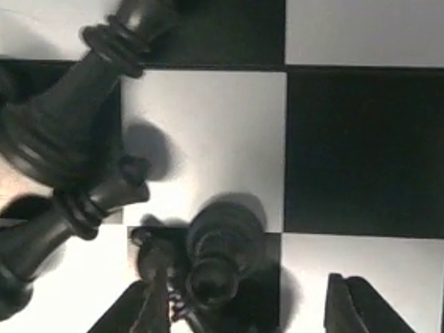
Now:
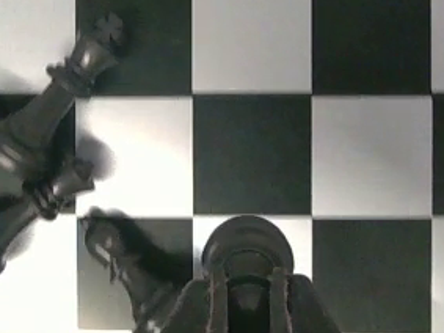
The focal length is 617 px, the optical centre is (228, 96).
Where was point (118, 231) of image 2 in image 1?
[181, 253]
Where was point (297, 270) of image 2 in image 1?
[422, 309]
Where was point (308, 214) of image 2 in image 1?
[442, 236]
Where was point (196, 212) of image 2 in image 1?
[287, 229]
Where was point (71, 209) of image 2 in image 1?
[117, 219]
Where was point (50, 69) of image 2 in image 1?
[87, 33]
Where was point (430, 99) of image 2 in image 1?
out of view
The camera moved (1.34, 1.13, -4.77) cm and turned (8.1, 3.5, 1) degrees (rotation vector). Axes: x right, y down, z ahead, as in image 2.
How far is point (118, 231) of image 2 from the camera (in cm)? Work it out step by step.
Same point in image 1: (181, 253)
Lens distortion: small
Without the rotation = (181, 253) rotated by (-8.1, -3.5, -1) degrees = (143, 353)
Shift in y = 353 - 231 = 122 px
Pixels from centre = 353 - 96 = 257 px
Depth = (focal length * move down - pixels from centre * move ahead) / shift = (617 * 1.13 - 257 * (-4.77)) / 122 = (697.21 - (-1225.89)) / 122 = 1923.1 / 122 = 15.8 cm
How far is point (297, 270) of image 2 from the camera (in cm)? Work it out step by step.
Same point in image 1: (422, 309)
Lens distortion: small
Without the rotation = (422, 309) rotated by (-8.1, -3.5, -1) degrees = (396, 404)
Shift in y = 404 - 270 = 134 px
Pixels from centre = 404 - 96 = 308 px
Depth = (focal length * move down - pixels from centre * move ahead) / shift = (617 * 1.13 - 308 * (-4.77)) / 134 = (697.21 - (-1469.16)) / 134 = 2166.37 / 134 = 16.2 cm
